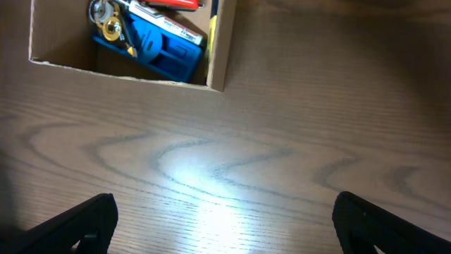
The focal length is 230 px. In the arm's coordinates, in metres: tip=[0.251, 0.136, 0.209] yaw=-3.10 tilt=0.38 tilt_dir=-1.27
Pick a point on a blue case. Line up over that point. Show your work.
Blue case: pixel (170, 55)
Going straight down, the gripper lands at: (240, 141)
Offset right in the picture ≈ -0.089 m
Offset up in the picture ≈ 0.113 m
Picture right, in the arm's axes = (cos(yaw), sin(yaw)) = (cos(-3.10), sin(-3.10)) = (-0.999, -0.042)
Picture up, in the arm's axes = (-sin(yaw), cos(yaw)) = (0.042, -0.999)
Move = offset right · picture right + offset up · picture up = -0.089 · (-0.999, -0.042) + 0.113 · (0.042, -0.999) = (0.094, -0.109) m
Target = tip + move = (0.251, 0.136) + (0.094, -0.109) = (0.345, 0.027) m
Distance to move = √(0.094² + (-0.109)²) = 0.144 m
Lined up to begin with (within 0.02 m)? 0.144 ≥ 0.02, so no
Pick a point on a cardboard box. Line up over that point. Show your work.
Cardboard box: pixel (63, 48)
Going straight down, the gripper lands at: (240, 141)
Offset right in the picture ≈ -0.204 m
Offset up in the picture ≈ 0.115 m
Picture right, in the arm's axes = (cos(yaw), sin(yaw)) = (cos(-3.10), sin(-3.10)) = (-0.999, -0.042)
Picture up, in the arm's axes = (-sin(yaw), cos(yaw)) = (0.042, -0.999)
Move = offset right · picture right + offset up · picture up = -0.204 · (-0.999, -0.042) + 0.115 · (0.042, -0.999) = (0.209, -0.106) m
Target = tip + move = (0.251, 0.136) + (0.209, -0.106) = (0.460, 0.030) m
Distance to move = √(0.209² + (-0.106)²) = 0.234 m
Lined up to begin with (within 0.02 m)? 0.234 ≥ 0.02, so no
